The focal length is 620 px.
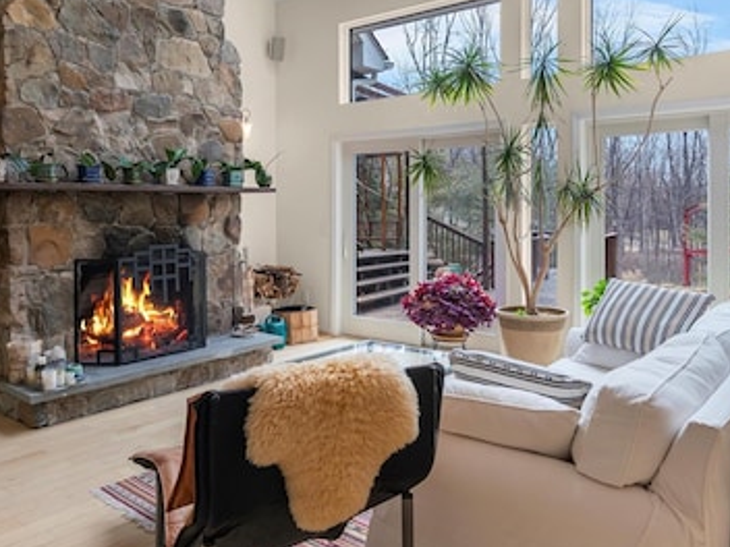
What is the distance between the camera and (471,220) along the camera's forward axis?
5.74 metres

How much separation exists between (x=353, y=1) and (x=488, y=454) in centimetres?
520

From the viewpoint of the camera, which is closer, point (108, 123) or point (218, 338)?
point (108, 123)

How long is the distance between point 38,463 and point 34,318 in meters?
1.10

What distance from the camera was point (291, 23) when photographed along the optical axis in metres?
6.38

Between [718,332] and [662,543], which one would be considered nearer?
[662,543]

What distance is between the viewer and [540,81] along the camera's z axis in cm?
462

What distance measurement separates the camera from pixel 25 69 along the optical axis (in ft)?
12.1

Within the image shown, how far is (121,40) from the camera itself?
4245 mm

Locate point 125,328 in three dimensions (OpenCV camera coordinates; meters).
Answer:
(-1.70, 0.38, 4.26)

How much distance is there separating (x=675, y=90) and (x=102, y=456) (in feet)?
14.4

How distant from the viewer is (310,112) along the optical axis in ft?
20.7

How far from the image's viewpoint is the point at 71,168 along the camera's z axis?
398 centimetres

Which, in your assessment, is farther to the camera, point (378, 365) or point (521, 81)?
point (521, 81)

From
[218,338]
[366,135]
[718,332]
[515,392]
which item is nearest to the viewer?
[515,392]

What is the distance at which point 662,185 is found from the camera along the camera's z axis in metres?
4.71

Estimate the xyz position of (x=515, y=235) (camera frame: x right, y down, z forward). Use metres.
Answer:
(1.22, -0.33, 5.20)

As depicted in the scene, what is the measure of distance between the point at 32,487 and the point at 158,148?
8.50ft

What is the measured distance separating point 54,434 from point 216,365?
1.35 meters

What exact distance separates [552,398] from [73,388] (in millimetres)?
2956

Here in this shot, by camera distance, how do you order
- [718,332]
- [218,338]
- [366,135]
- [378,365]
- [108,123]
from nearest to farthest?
[378,365], [718,332], [108,123], [218,338], [366,135]

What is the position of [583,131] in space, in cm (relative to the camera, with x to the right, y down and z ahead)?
(169, -112, 490)

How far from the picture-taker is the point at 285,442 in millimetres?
1449
